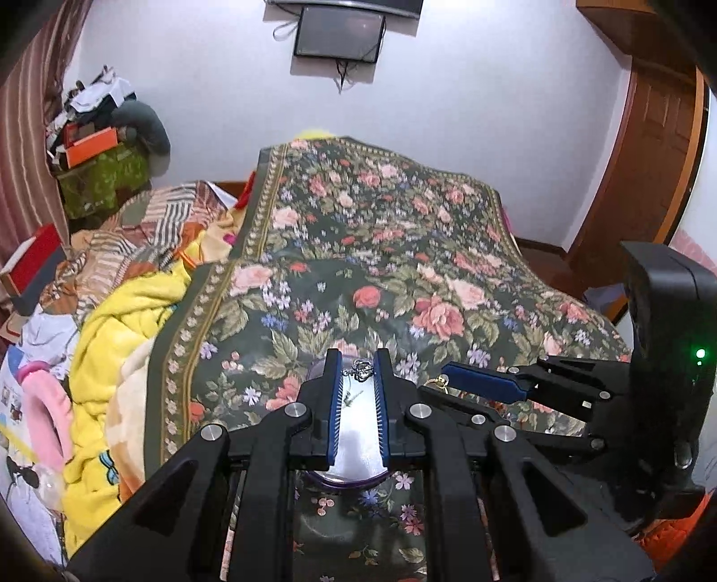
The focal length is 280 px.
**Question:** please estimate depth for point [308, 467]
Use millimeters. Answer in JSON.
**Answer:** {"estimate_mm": 63}

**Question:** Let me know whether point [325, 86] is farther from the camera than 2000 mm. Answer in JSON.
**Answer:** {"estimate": false}

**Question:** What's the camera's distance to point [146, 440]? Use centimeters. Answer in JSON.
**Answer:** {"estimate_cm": 15.9}

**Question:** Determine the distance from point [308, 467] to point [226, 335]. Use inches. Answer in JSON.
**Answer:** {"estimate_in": 7.5}

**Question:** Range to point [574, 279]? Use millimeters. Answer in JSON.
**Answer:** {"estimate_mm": 1678}

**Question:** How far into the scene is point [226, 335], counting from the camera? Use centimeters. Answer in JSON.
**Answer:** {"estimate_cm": 22.3}

